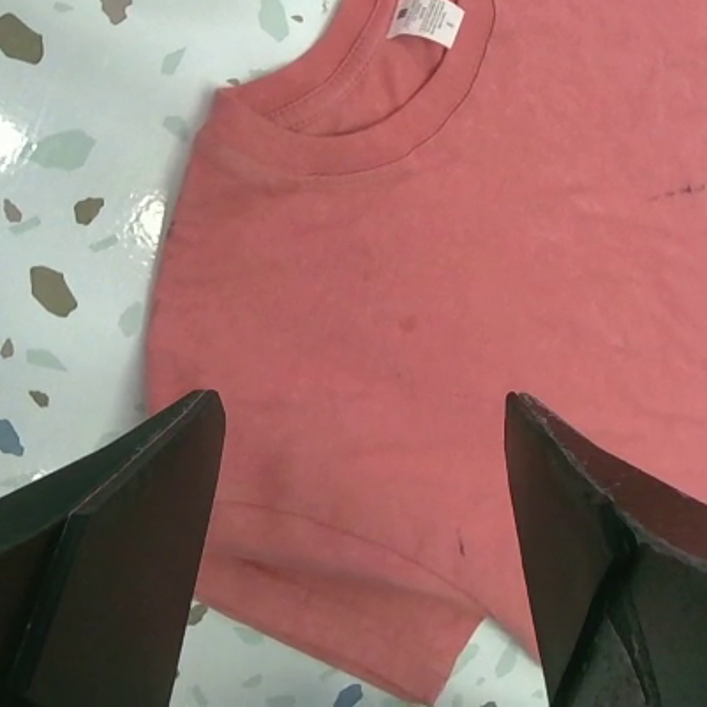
Q1. How far in front of the end effector tip, along its axis, is the red t-shirt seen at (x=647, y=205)? Give it in inches.
A1. 9.0 inches

Q2. Is the target, the red t-shirt, left or right of where the fingers are?
A2. right

